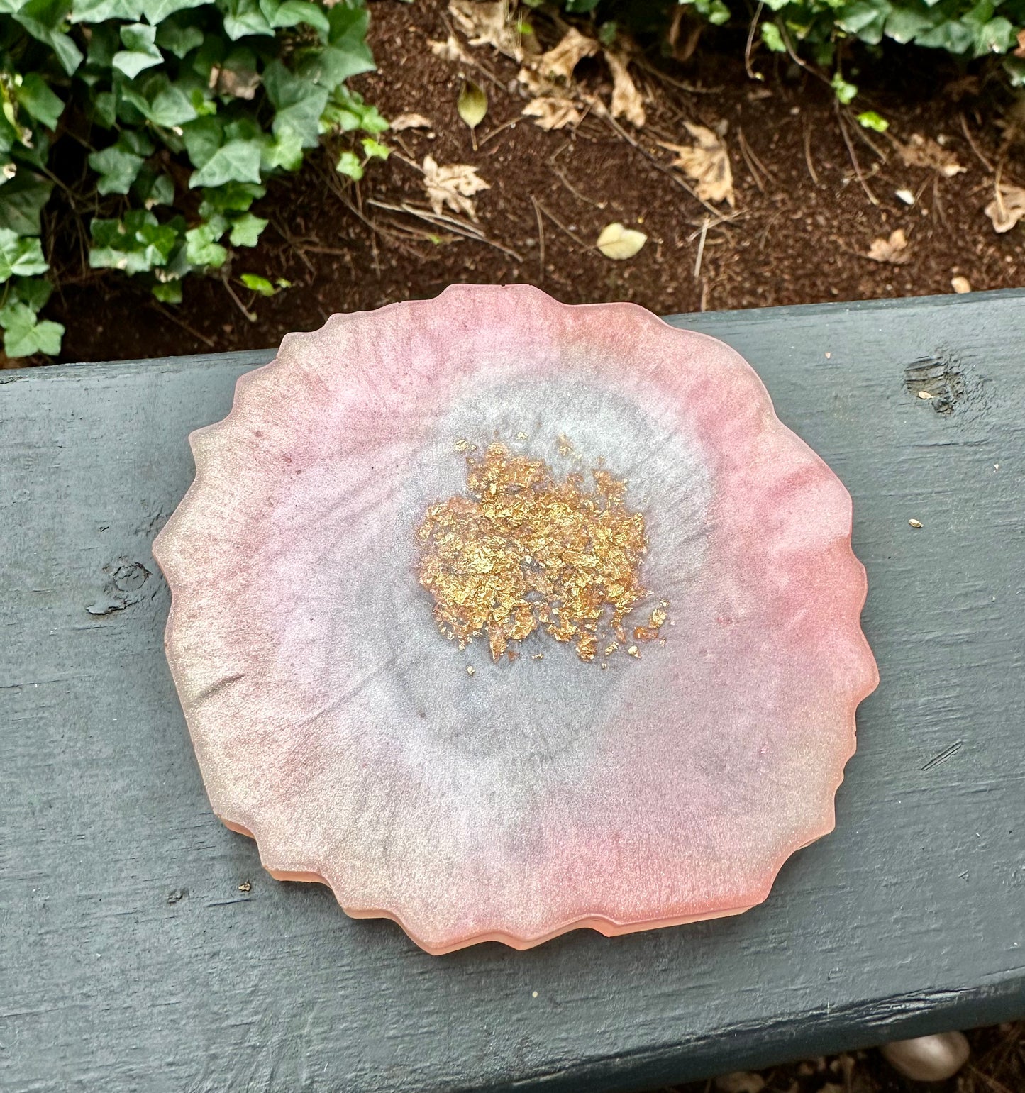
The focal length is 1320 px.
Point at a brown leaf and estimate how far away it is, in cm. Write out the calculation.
Pixel: (706, 164)
Opposite edges: (684, 121), (731, 208)
Size in the image = sqrt((731 - 684)**2 + (208 - 121)**2) = 99 px
Physical size ~ 3.2 cm
Depth = focal length * physical size / size in the image = 1320 * 3.2 / 99 = 42.7 cm
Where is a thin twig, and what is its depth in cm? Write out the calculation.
Pixel: (448, 221)
Opposite edges: (367, 198), (523, 256)
Size in the image = sqrt((523 - 367)**2 + (256 - 198)**2) = 166 px
Physical size ~ 5.2 cm
Depth = focal length * physical size / size in the image = 1320 * 5.2 / 166 = 41.3 cm
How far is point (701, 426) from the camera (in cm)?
26.3
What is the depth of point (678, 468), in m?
0.260
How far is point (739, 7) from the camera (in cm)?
42.4
